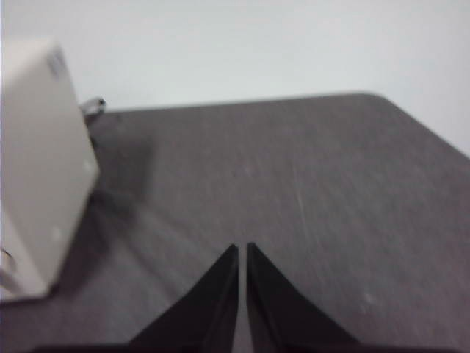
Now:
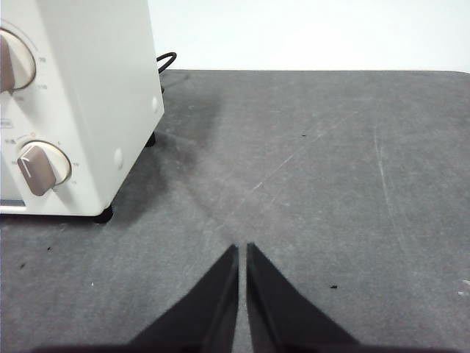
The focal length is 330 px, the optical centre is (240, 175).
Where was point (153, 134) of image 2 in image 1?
[89, 194]
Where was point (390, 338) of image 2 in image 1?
out of view
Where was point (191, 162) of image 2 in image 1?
[130, 217]
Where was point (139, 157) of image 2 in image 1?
[78, 218]
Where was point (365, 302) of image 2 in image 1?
hidden
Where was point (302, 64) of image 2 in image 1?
[228, 97]
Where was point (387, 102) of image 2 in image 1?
[303, 131]
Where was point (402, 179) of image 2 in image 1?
[316, 208]
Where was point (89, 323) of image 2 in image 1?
out of view
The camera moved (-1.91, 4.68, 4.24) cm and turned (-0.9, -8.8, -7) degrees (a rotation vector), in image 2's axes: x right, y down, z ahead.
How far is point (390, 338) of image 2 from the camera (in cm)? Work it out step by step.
Same point in image 1: out of view, so can't triangulate
Estimated depth ≈ 21.1 cm
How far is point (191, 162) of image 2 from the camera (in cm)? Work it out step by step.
Same point in image 1: (130, 217)
Lens distortion: small
Corrected for the turn = (130, 217) rotated by (0.9, 8.8, 7) degrees = (180, 200)
Disparity in y = 200 − 162 = 38 px
Pixels from centre = 200 − 175 = 25 px
Depth = (focal length × move down − pixels from centre × move ahead) / disparity = (330 × 4.68 − 25 × 4.24) / 38 = (1544.4 − 106) / 38 = 1438.4 / 38 = 37.9 cm
